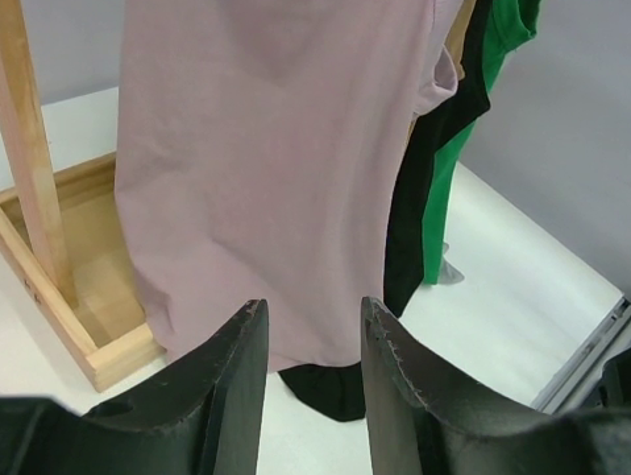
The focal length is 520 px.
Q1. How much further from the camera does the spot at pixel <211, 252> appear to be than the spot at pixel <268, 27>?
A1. The depth of the spot at pixel <211, 252> exceeds that of the spot at pixel <268, 27> by 11cm.

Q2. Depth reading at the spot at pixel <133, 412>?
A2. In camera coordinates, the spot at pixel <133, 412> has a depth of 7cm.

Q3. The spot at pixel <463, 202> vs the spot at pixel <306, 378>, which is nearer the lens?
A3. In the comparison between the spot at pixel <463, 202> and the spot at pixel <306, 378>, the closer to the camera is the spot at pixel <306, 378>.

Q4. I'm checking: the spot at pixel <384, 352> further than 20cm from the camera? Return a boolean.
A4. False

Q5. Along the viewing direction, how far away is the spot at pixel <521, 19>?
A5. From the viewpoint of this photo, the spot at pixel <521, 19> is 50cm away.

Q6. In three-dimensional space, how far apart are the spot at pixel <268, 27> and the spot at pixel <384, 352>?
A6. The spot at pixel <268, 27> and the spot at pixel <384, 352> are 31cm apart.

